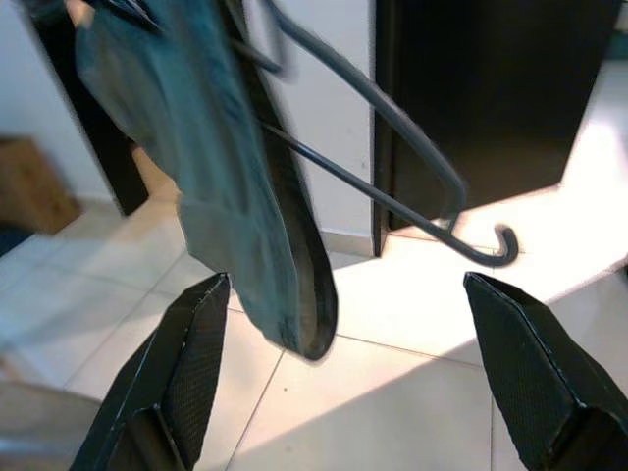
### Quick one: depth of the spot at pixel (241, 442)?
94.1 centimetres, roughly.

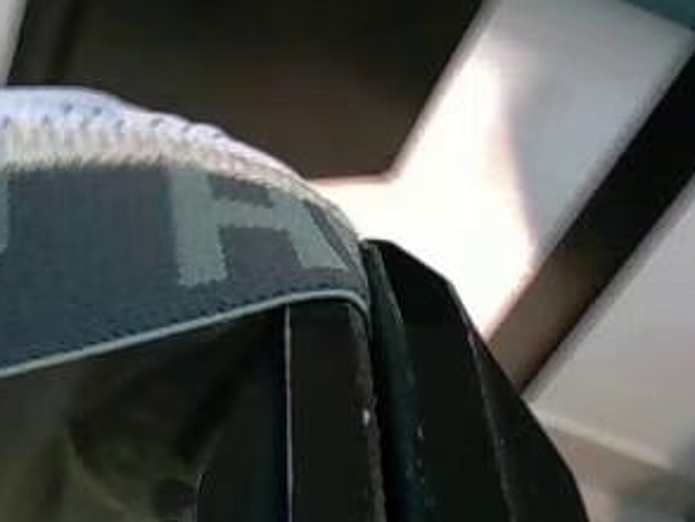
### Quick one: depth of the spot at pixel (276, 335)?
8.6 centimetres, roughly.

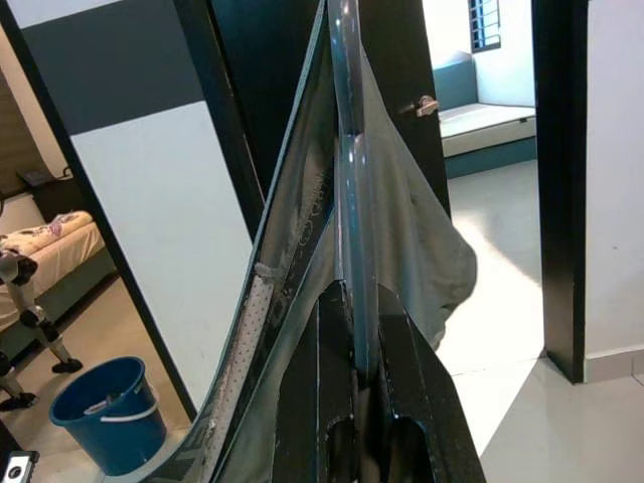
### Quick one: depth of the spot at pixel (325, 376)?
6.7 centimetres, roughly.

